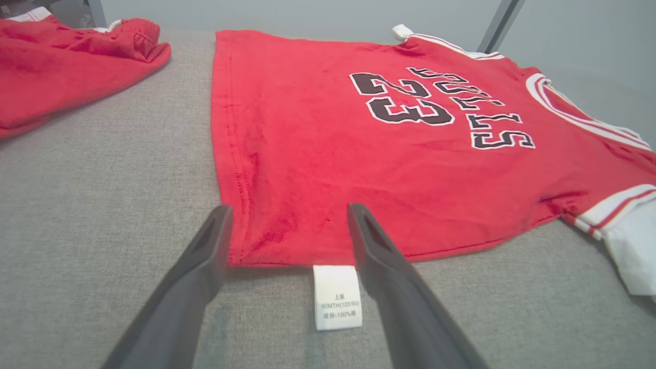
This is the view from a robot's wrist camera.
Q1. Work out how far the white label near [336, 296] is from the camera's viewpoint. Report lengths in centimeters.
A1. Approximately 15.3 cm.

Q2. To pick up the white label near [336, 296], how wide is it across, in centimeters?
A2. 2.5 cm or so.

